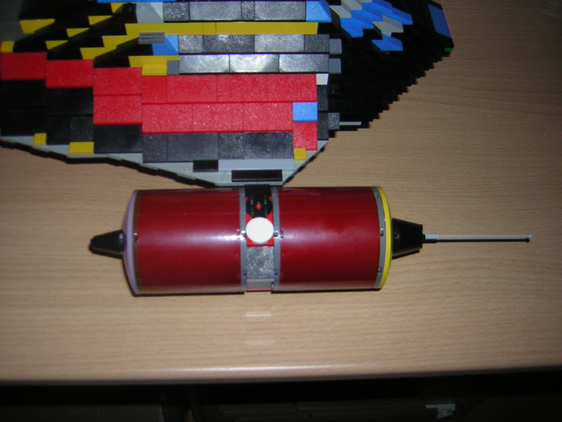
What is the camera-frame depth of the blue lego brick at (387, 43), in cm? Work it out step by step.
Edges: (372, 41), (401, 42)
Real size parallel to the image plane ≈ 2.0 cm
Apparent size = √((401 − 372)² + (42 − 41)²) = 29 px
Focal length ≈ 580 px
Depth = focal length × real size ÷ apparent size = 580 × 2.0 ÷ 29 = 40.0 cm
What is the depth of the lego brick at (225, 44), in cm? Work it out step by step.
Edges: (203, 43), (254, 43)
Real size parallel to the image plane ≈ 3.3 cm
Apparent size = 254 − 203 = 51 px
Depth = focal length × real size ÷ apparent size = 580 × 3.3 ÷ 51 = 37.5 cm
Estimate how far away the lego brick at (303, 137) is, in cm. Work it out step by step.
Edges: (306, 122), (306, 150)
Real size parallel to the image plane ≈ 1.8 cm
Apparent size = 150 − 122 = 28 px
Depth = focal length × real size ÷ apparent size = 580 × 1.8 ÷ 28 = 37.3 cm
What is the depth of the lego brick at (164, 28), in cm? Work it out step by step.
Edges: (125, 30), (203, 27)
Real size parallel to the image plane ≈ 4.8 cm
Apparent size = √((203 − 125)² + (30 − 27)²) = 78 px
Depth = focal length × real size ÷ apparent size = 580 × 4.8 ÷ 78 = 35.7 cm
